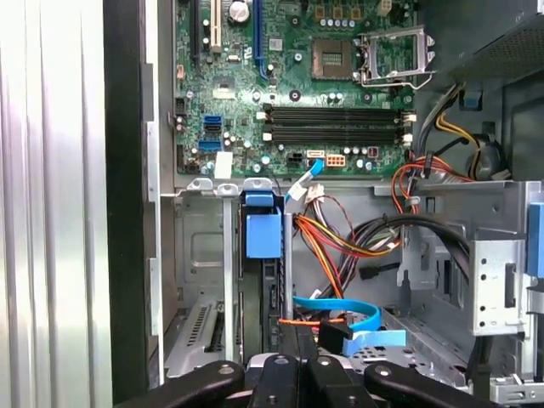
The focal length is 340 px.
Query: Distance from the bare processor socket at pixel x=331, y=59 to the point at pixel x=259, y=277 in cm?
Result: The Euclidean distance from the point at pixel x=259, y=277 to the bare processor socket at pixel x=331, y=59 measures 24.7 cm.
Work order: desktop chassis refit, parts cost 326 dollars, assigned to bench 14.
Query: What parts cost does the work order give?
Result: 326 dollars
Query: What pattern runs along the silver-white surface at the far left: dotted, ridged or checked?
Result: Ridged
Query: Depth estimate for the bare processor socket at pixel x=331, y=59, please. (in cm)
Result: The camera sees the bare processor socket at pixel x=331, y=59 at a depth of 34.3 cm.
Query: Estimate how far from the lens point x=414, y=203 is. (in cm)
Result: The distance between the camera and point x=414, y=203 comes out to 32.0 cm.
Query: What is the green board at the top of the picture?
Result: A computer motherboard
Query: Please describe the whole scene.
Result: An open desktop computer case is seen from above, with a green motherboard at the top and a grey metal frame below it. Bundles of black, orange, yellow and red cables run through the case, along with several blue plastic parts. A black gripper reaches in from the bottom edge, and a ridged silver-white surface is on the left.
